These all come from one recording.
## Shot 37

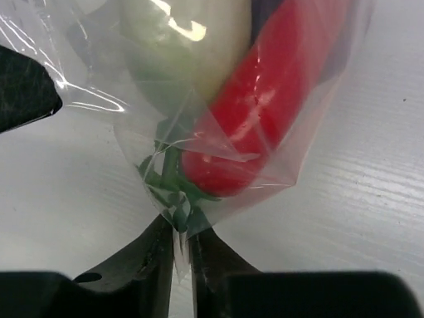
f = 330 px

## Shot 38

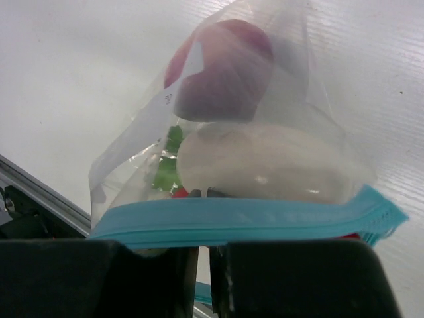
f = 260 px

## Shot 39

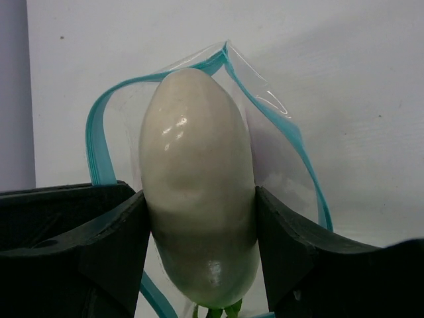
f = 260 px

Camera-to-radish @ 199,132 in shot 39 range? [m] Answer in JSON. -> {"value_m": 0.106}
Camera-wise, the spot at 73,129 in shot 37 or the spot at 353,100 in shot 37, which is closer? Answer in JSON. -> {"value": "spot at 353,100 in shot 37"}
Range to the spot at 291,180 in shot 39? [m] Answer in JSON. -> {"value_m": 0.233}
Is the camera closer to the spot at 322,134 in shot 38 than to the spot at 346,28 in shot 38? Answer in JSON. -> {"value": false}
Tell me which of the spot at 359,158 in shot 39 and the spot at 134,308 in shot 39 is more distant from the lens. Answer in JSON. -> {"value": "spot at 359,158 in shot 39"}
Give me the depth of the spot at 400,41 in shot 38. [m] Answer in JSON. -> {"value_m": 0.163}
